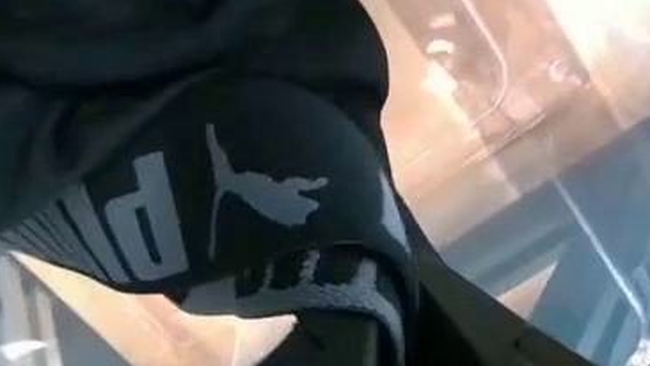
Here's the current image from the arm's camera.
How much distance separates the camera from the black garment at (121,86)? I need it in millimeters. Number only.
122
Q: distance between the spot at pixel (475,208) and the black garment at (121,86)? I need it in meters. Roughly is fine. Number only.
0.15
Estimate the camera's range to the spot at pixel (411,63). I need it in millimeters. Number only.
206
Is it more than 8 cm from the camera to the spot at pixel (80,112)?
Yes
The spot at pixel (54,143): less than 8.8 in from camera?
Yes
